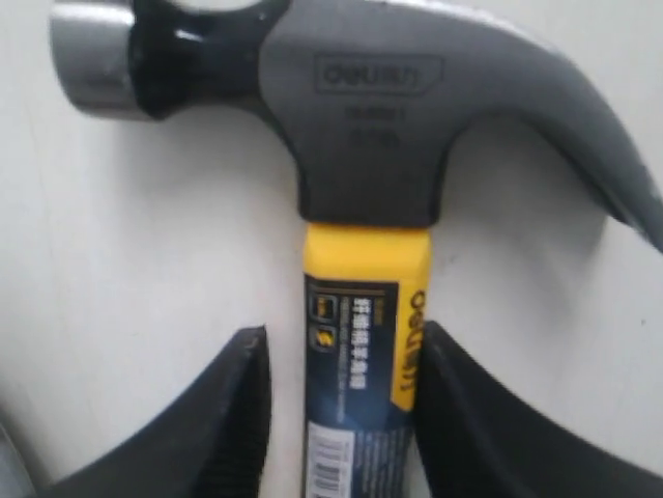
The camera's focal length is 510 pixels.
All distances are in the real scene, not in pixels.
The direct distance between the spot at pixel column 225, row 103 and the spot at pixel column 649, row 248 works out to 0.097 m.
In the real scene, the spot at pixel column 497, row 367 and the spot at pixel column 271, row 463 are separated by 0.063 m, point to point.
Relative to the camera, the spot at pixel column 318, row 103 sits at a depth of 0.082 m.
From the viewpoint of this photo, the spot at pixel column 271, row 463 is 0.135 m away.
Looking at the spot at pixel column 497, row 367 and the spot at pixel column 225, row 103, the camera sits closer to the spot at pixel column 225, row 103.
